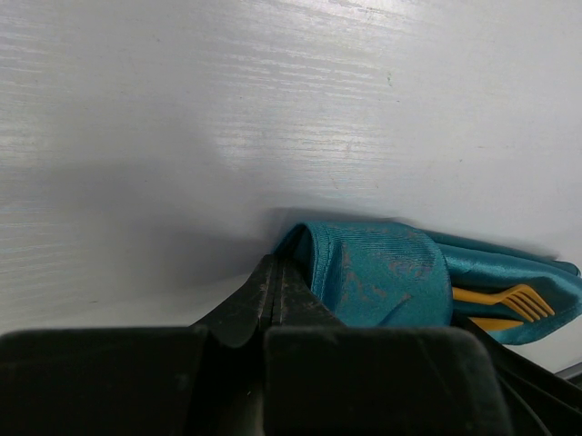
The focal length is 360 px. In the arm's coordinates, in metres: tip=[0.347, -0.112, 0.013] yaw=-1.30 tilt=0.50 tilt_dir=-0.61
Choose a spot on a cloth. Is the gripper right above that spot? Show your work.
Cloth: at (378, 272)
Where the gripper would land: (278, 259)
Offset right in the picture ≈ 0.038 m
Offset up in the picture ≈ -0.004 m
Picture right, in the arm's axes = (cos(yaw), sin(yaw)) = (cos(-1.30), sin(-1.30)) = (0.267, -0.964)
Picture up, in the arm's axes = (-sin(yaw), cos(yaw)) = (0.964, 0.267)
Move = offset right × picture right + offset up × picture up = 0.038 × (0.267, -0.964) + (-0.004) × (0.964, 0.267) = (0.006, -0.038) m
Goal = tip + move = (0.347, -0.112) + (0.006, -0.038) = (0.353, -0.150) m
Length of the move = √(0.006² + (-0.038)²) = 0.038 m
Lined up (within 0.02 m)? 0.038 ≥ 0.02, so no
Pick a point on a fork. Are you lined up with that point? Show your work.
Fork: at (520, 297)
Where the gripper would land: (278, 259)
Offset right in the picture ≈ 0.151 m
Offset up in the picture ≈ -0.063 m
Picture right, in the arm's axes = (cos(yaw), sin(yaw)) = (cos(-1.30), sin(-1.30)) = (0.267, -0.964)
Picture up, in the arm's axes = (-sin(yaw), cos(yaw)) = (0.964, 0.267)
Move = offset right × picture right + offset up × picture up = 0.151 × (0.267, -0.964) + (-0.063) × (0.964, 0.267) = (-0.020, -0.162) m
Goal = tip + move = (0.347, -0.112) + (-0.020, -0.162) = (0.327, -0.274) m
Length of the move = √((-0.020)² + (-0.162)²) = 0.163 m
Lined up (within 0.02 m)? 0.163 ≥ 0.02, so no
